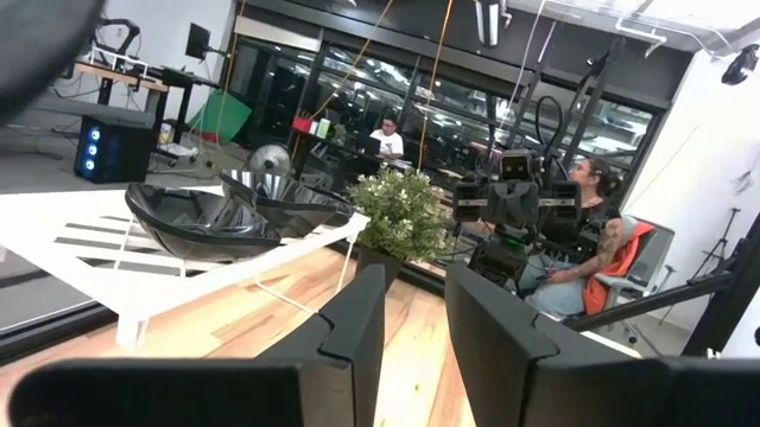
How far would my fingertips travel in a straight line to get to the glossy black plate seen at (297, 209)?
(A) 468 millimeters (B) 247 millimeters
B
